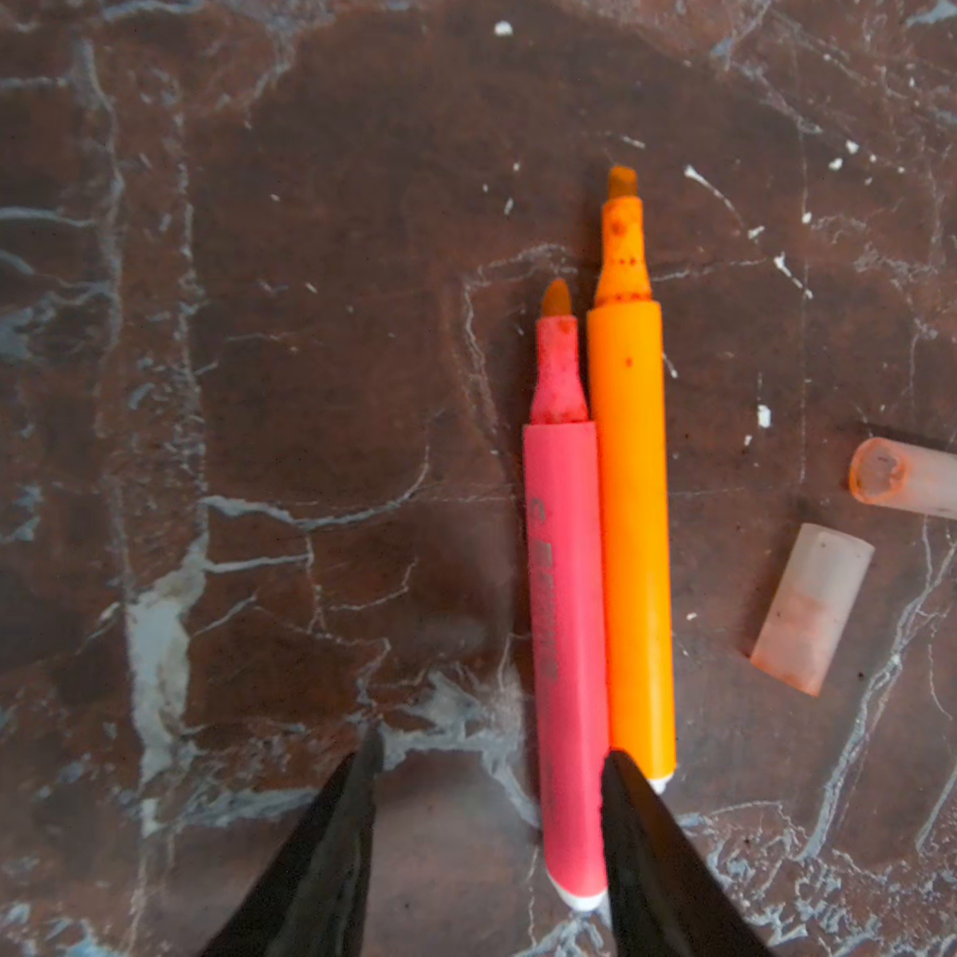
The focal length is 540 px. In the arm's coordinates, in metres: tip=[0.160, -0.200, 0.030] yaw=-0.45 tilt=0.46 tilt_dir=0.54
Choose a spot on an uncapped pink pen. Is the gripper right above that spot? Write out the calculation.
Uncapped pink pen: at (566, 647)
Where the gripper would land: (453, 714)
Error right in the picture: about 0.020 m
Error up in the picture: about 0.018 m
Picture right, in the arm's axes = (cos(yaw), sin(yaw)) = (cos(-0.45), sin(-0.45)) = (0.900, -0.435)
Picture up, in the arm's axes = (-sin(yaw), cos(yaw)) = (0.435, 0.900)
Move = error right * picture right + error up * picture up = 0.020 * (0.900, -0.435) + 0.018 * (0.435, 0.900) = (0.026, 0.007) m
Target = tip + move = (0.160, -0.200) + (0.026, 0.007) = (0.186, -0.193) m
Length of the move = sqrt(0.026^2 + 0.007^2) = 0.027 m
Lined up (within 0.02 m)? 0.027 >= 0.02, so no
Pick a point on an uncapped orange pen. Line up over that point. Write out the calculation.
Uncapped orange pen: at (636, 531)
Where the gripper would land: (453, 714)
Error right in the picture: about 0.035 m
Error up in the picture: about 0.038 m
Picture right, in the arm's axes = (cos(yaw), sin(yaw)) = (cos(-0.45), sin(-0.45)) = (0.900, -0.435)
Picture up, in the arm's axes = (-sin(yaw), cos(yaw)) = (0.435, 0.900)
Move = error right * picture right + error up * picture up = 0.035 * (0.900, -0.435) + 0.038 * (0.435, 0.900) = (0.048, 0.019) m
Target = tip + move = (0.160, -0.200) + (0.048, 0.019) = (0.208, -0.181) m
Length of the move = sqrt(0.048^2 + 0.019^2) = 0.052 m
Already lined up (within 0.02 m)? 0.052 >= 0.02, so no
